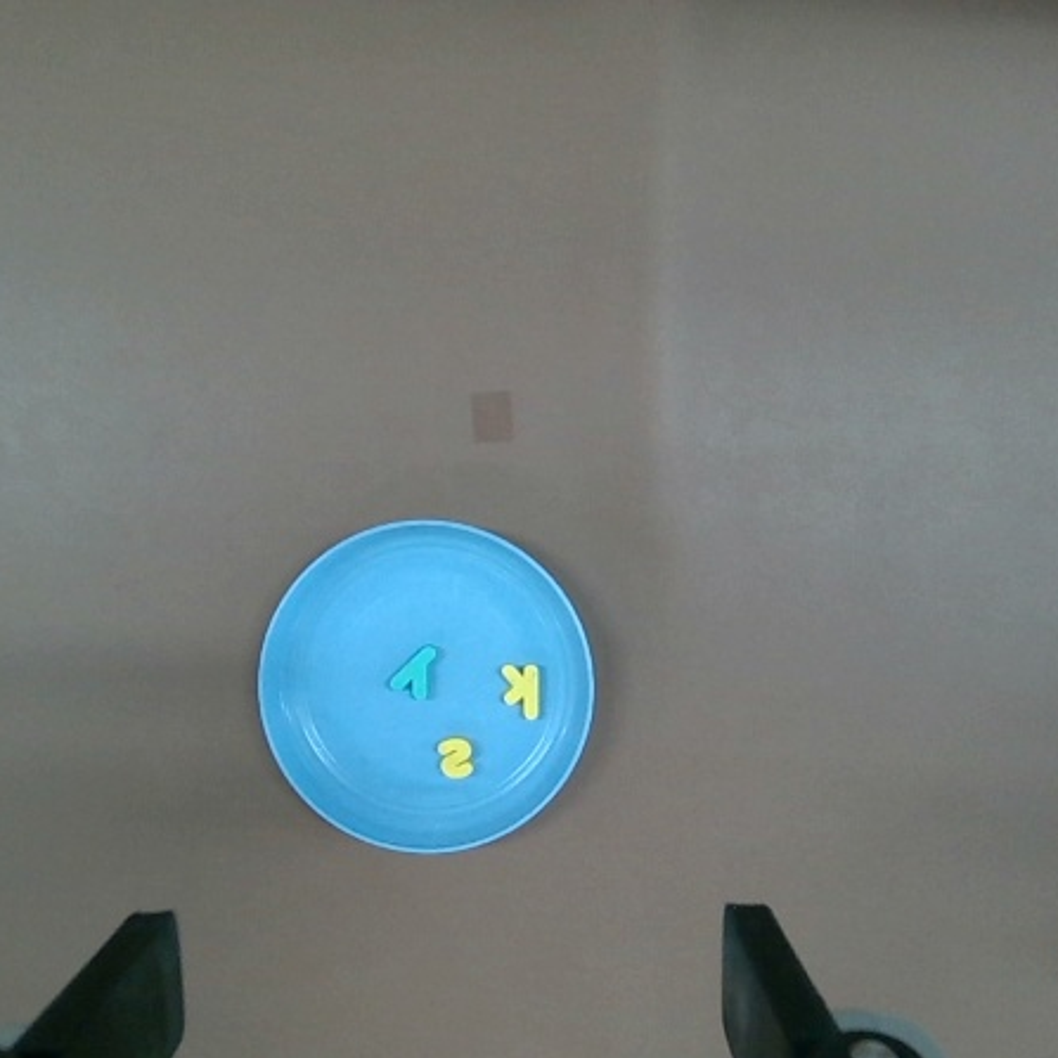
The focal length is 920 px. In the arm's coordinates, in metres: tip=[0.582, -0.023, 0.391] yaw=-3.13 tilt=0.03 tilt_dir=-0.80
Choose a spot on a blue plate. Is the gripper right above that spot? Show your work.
Blue plate: at (330, 746)
Spot straight below the gripper: (514, 640)
Offset right in the image ≈ -0.114 m
Offset up in the image ≈ -0.064 m
Image right, in the arm's axes = (cos(yaw), sin(yaw)) = (cos(-3.13), sin(-3.13)) = (-1.000, -0.012)
Image up, in the arm's axes = (-sin(yaw), cos(yaw)) = (0.012, -1.000)
Move = offset right * image right + offset up * image up = -0.114 * (-1.000, -0.012) + (-0.064) * (0.012, -1.000) = (0.113, 0.065) m
New position = tip + move = (0.582, -0.023) + (0.113, 0.065) = (0.695, 0.042) m
Length of the move = sqrt(0.113^2 + 0.065^2) = 0.130 m
Lined up (within 0.02 m)? 0.130 >= 0.02, so no
